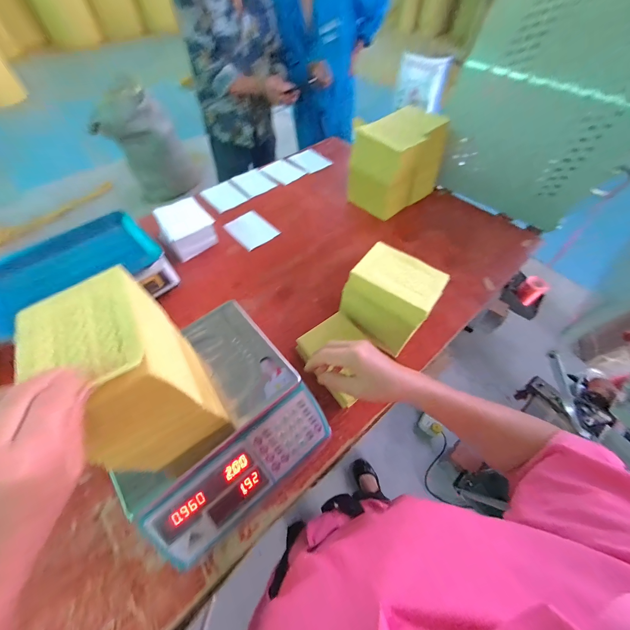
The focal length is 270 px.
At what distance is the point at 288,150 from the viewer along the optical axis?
1877 millimetres

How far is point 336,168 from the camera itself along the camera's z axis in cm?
101.8

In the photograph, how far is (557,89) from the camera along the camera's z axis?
71.5 cm

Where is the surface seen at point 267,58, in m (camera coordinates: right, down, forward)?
(-0.216, -1.173, 1.226)

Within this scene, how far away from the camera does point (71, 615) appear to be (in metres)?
0.376

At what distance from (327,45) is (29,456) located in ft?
5.893

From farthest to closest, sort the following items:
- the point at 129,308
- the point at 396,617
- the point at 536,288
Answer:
the point at 536,288 → the point at 129,308 → the point at 396,617

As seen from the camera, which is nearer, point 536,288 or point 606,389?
point 606,389

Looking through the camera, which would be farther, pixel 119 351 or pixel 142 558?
pixel 142 558

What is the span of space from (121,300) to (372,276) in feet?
1.277

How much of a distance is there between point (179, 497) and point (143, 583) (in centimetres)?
13.9

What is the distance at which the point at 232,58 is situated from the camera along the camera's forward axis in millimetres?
1153

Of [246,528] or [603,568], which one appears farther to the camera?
[246,528]

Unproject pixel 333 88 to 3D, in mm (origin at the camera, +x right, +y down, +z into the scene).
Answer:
(96, -1187, 1403)

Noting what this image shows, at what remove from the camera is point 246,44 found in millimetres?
1136

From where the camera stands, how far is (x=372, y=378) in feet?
1.114

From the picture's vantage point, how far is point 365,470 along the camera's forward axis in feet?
3.972

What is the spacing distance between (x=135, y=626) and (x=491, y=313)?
1.720m

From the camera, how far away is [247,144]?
1373 millimetres

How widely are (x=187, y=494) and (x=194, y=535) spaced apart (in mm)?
58

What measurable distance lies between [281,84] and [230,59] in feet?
0.832

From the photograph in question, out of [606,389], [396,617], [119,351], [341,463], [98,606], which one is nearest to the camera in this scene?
[396,617]

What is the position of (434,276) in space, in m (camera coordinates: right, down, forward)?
(0.236, -0.076, 0.530)
